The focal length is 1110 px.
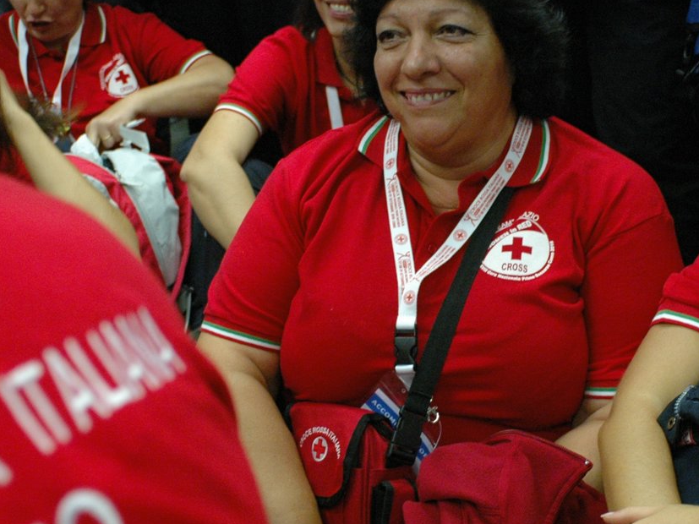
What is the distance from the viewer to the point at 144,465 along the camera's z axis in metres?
0.67

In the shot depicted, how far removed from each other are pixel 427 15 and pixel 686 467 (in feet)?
3.72

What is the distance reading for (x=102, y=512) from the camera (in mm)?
647

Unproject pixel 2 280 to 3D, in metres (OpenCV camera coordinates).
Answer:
(-0.20, 0.01, 0.66)

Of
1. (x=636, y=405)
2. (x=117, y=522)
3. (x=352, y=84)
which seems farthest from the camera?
(x=352, y=84)

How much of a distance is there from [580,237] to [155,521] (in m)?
1.61

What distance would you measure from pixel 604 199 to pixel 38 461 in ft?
5.57

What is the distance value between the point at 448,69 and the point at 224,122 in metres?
1.10

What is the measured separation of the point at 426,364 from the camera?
2054mm

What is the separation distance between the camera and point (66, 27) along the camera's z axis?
152 inches

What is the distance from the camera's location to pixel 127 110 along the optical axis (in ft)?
11.9

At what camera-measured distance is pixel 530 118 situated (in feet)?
7.89

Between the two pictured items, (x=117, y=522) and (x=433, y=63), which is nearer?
(x=117, y=522)

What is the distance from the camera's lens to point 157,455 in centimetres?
68

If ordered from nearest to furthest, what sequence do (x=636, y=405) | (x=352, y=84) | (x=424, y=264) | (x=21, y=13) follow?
(x=636, y=405)
(x=424, y=264)
(x=352, y=84)
(x=21, y=13)

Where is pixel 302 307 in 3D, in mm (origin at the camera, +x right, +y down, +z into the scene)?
(-91, 89, 2194)

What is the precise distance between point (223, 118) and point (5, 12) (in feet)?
3.91

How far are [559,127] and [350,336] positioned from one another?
679 millimetres

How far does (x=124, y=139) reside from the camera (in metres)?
3.51

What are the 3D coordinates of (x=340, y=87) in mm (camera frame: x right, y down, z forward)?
(-25, -512, 3279)

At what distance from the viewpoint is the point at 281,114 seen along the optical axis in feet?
10.9

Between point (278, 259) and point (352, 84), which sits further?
point (352, 84)

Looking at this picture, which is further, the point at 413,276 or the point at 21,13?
the point at 21,13
